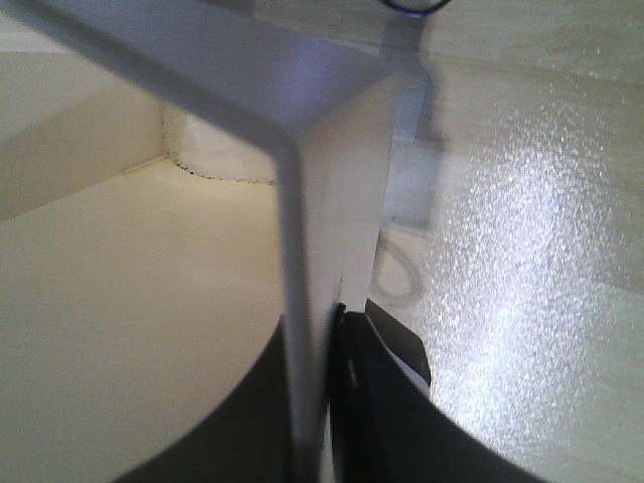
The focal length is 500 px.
How far back is the spot at pixel (578,214) relative to the thin wall at (312,200), as seen by the camera?
0.585 metres

How far back is the spot at pixel (221,264) relative to the spot at pixel (191,37), as seen by the camera?
0.272 metres

How far back is the spot at pixel (452,391) relative to the spot at pixel (161,404), as seen by the camera?
0.505 metres

